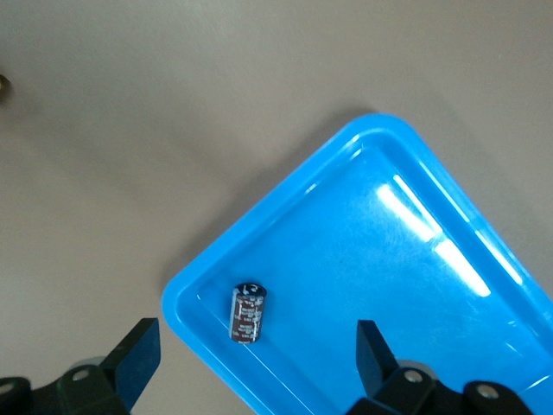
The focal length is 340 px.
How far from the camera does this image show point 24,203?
312 mm

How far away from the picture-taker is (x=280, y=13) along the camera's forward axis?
10.47 inches

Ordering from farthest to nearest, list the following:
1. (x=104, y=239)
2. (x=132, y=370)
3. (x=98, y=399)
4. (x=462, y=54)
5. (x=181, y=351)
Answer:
(x=181, y=351), (x=104, y=239), (x=462, y=54), (x=132, y=370), (x=98, y=399)

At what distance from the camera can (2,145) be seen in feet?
0.990

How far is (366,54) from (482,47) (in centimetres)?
9.1

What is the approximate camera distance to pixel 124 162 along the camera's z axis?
11.75 inches

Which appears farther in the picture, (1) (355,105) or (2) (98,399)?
(1) (355,105)

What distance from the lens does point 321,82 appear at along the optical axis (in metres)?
0.275

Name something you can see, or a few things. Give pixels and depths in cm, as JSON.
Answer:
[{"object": "dark capacitor", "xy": [247, 313], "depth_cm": 28.9}, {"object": "blue tray", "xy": [406, 285], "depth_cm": 30.5}]

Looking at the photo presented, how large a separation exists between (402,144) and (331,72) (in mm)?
83

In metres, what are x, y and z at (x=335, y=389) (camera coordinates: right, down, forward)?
(0.056, 0.177, 0.331)

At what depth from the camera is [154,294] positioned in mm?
325

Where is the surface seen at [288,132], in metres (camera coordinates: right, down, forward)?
(0.008, -0.067, 0.285)

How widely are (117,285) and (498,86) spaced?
1.251 ft

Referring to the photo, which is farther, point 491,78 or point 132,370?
point 491,78

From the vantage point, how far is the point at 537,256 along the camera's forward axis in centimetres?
29.5

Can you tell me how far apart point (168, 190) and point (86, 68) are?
123 millimetres

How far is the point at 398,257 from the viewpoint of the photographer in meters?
0.300
